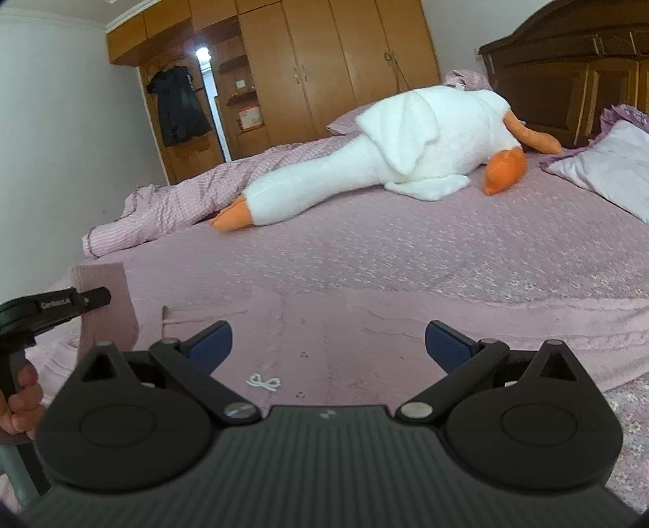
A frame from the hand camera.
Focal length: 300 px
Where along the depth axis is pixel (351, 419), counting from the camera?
Approximately 54mm

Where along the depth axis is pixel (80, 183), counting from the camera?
Approximately 1868mm

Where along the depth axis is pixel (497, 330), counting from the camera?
Approximately 250mm

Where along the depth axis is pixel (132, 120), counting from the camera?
Approximately 2631mm

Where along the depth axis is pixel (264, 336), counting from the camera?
Approximately 325mm

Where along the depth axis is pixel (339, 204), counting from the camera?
Approximately 733mm

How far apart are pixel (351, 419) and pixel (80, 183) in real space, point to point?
Approximately 2888mm

